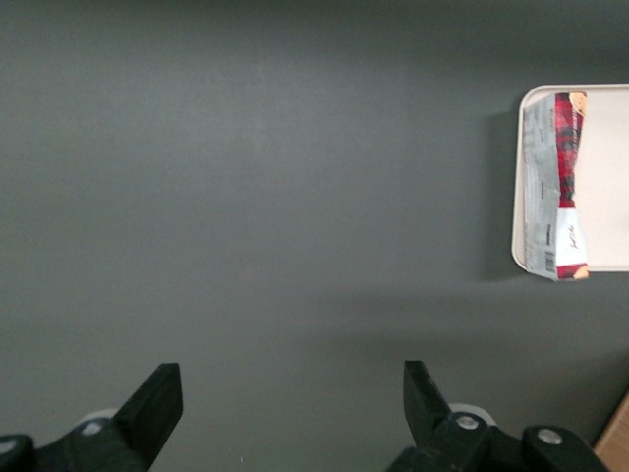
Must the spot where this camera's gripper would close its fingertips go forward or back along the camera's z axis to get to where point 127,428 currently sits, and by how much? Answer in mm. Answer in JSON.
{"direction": "back", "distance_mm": 53}

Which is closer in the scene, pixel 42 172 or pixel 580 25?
pixel 580 25

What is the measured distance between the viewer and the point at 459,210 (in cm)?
56.2

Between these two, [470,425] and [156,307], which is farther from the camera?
[156,307]

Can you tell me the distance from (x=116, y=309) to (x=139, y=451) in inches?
21.60

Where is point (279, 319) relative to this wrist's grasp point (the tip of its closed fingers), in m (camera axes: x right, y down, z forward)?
(-0.046, 0.068, 0.425)

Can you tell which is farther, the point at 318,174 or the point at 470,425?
the point at 318,174

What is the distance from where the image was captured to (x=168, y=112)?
21.91 inches

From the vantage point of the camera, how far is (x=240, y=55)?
54.4 centimetres

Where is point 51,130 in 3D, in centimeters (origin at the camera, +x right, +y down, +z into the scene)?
(-39.7, -16.5, 56.5)

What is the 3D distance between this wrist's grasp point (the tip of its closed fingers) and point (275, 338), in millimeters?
443

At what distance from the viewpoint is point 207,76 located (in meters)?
0.549

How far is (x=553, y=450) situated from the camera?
0.293 feet

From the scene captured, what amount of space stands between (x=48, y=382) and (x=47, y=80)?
1.539ft

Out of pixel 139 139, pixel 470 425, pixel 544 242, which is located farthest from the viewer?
pixel 139 139

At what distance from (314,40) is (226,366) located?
0.505 meters

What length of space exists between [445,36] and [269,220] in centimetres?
36.2

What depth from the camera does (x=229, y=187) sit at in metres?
0.567

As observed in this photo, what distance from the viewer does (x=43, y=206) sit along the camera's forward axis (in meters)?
0.579

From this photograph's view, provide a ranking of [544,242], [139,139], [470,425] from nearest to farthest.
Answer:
[470,425], [544,242], [139,139]

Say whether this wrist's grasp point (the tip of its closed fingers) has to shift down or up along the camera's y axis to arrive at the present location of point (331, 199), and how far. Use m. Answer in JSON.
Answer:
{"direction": "up", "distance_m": 0.115}

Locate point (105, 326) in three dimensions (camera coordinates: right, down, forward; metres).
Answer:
(-0.334, 0.135, 0.598)

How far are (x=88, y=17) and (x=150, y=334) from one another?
1.563 feet

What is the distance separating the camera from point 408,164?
55.6cm

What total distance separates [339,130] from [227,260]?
0.255 meters

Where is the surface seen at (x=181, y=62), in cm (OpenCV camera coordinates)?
(-19.7, -25.8, 54.7)

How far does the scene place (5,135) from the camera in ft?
1.864
